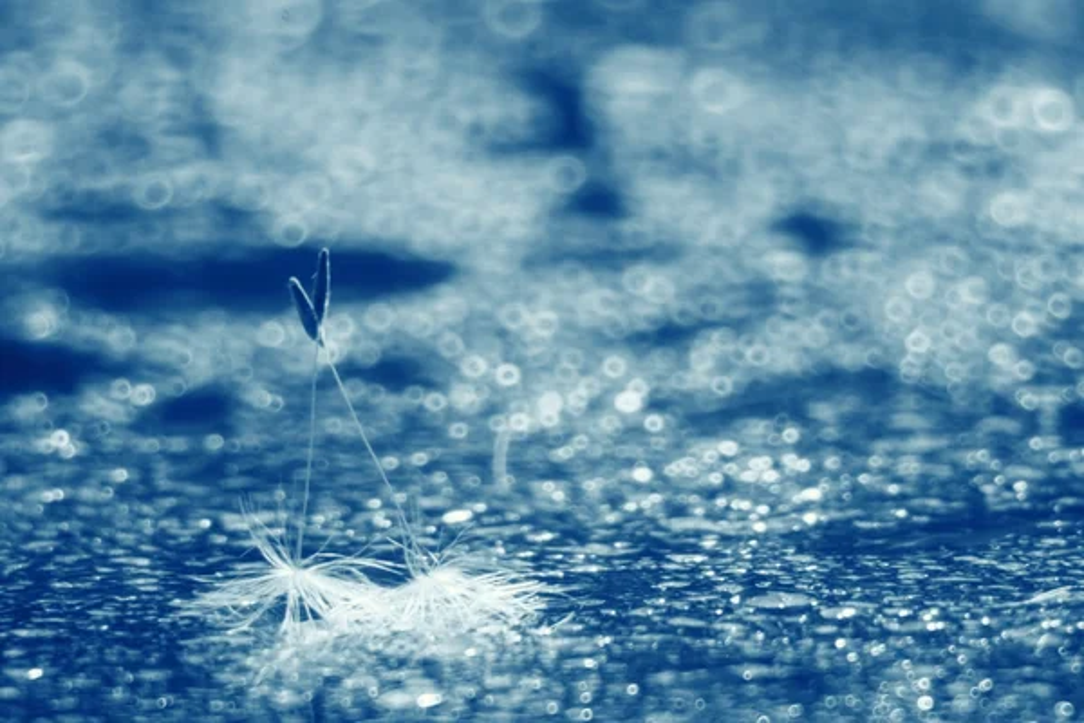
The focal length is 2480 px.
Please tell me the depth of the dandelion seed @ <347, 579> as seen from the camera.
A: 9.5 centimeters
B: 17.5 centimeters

A

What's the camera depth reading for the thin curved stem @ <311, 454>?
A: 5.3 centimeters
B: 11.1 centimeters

B

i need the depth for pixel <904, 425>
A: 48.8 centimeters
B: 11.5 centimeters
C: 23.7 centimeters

B

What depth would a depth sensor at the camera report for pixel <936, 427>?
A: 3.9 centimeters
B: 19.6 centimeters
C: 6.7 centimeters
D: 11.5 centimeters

D

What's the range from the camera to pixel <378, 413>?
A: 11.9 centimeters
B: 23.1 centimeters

A

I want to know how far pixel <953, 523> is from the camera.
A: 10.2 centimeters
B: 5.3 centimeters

A

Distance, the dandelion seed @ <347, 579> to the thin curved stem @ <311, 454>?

1.7 centimeters

